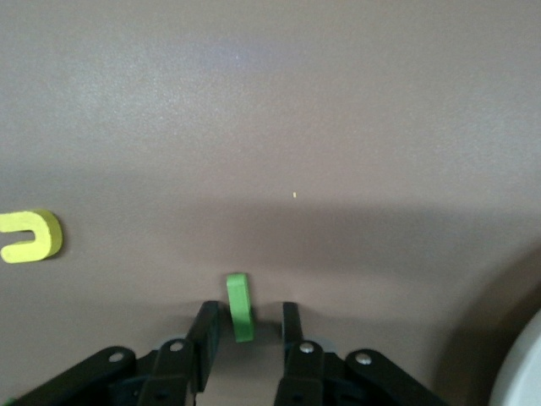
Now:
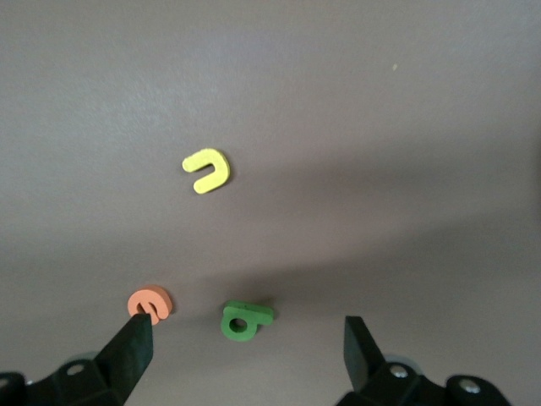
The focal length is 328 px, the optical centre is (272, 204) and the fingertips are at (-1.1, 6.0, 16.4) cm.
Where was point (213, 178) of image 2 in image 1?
[30, 249]
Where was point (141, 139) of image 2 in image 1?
out of view
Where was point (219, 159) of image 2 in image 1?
[43, 228]
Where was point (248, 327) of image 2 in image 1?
out of view
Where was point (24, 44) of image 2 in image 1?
out of view
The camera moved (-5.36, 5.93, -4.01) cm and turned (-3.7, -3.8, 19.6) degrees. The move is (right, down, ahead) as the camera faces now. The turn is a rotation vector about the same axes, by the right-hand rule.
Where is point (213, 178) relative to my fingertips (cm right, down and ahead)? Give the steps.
In image 1: (30, 249)
Lens distortion: small
With the camera's turn undone = (30, 249) rotated by (3.7, 3.8, -19.6) degrees = (88, 297)
Shift in x = 88 − 213 = -125 px
Pixels from centre = 88 − 272 = -184 px
Depth = (focal length × move right − pixels from centre × move ahead) ÷ shift = (328 × (-5.36) − (-184) × (-4.01)) ÷ (-125) = (-1758.08 − 737.84) ÷ (-125) = -2495.92 ÷ (-125) = 20.0 cm
Right of the camera = (x − centre x) × depth ÷ focal length = (213 − 272) × 20.0 ÷ 328 = -3.6 cm
Down from the camera = (y − centre y) × depth ÷ focal length = (178 − 204) × 20.0 ÷ 328 = -1.6 cm
Offset = (right, down, depth) − fingertips = (-3.6, -1.6, 20.0) − (-1.1, 6.0, 16.4) = (-2.5, -7.6, 3.6) cm
Would closing now pinch that exact spot? no
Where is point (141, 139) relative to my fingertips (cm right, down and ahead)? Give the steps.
In image 1: out of view, so can't triangulate
Estimated depth ≈ 19.9 cm
Right of the camera = (x − centre x) × depth ÷ focal length = (141 − 272) × 19.9 ÷ 328 = -7.9 cm
Down from the camera = (y − centre y) × depth ÷ focal length = (139 − 204) × 19.9 ÷ 328 = -3.9 cm
Offset = (right, down, depth) − fingertips = (-7.9, -3.9, 19.9) − (-1.1, 6.0, 16.4) = (-6.8, -9.9, 3.5) cm
Would closing now pinch that exact spot? no
